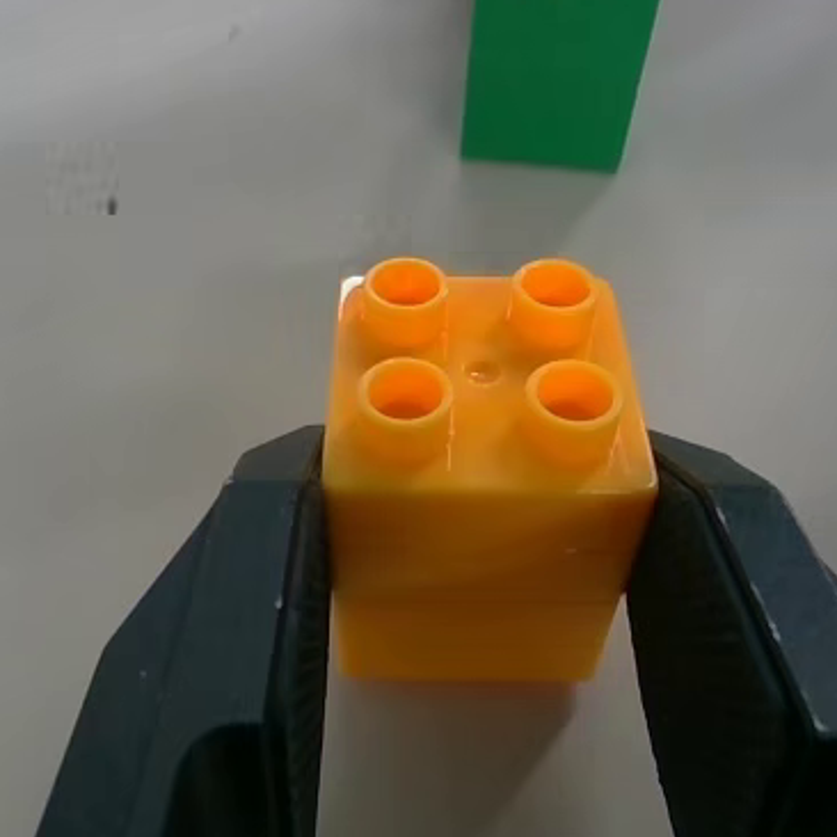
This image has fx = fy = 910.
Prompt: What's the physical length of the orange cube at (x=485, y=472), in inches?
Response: 1.8 inches

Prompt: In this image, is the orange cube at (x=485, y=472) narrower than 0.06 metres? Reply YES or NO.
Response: YES

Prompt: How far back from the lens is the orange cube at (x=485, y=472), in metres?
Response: 0.083 metres

